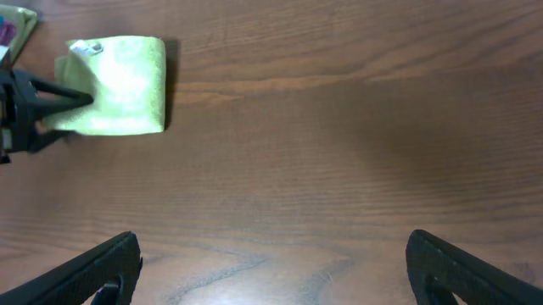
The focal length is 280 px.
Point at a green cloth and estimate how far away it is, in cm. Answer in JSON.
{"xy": [120, 74], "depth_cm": 34.0}
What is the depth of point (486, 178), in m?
0.242
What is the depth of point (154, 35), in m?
0.396
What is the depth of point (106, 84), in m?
0.342
